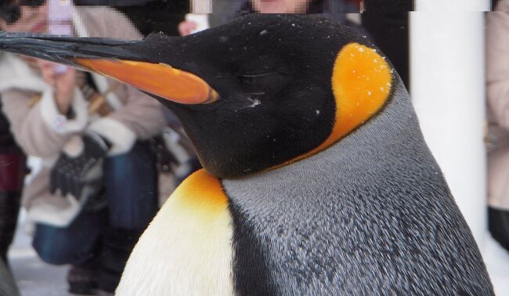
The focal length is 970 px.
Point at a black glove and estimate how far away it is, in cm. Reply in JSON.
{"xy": [80, 167], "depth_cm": 234.0}
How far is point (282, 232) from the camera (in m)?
1.381
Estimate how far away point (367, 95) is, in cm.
141.9
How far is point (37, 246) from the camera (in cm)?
242.2
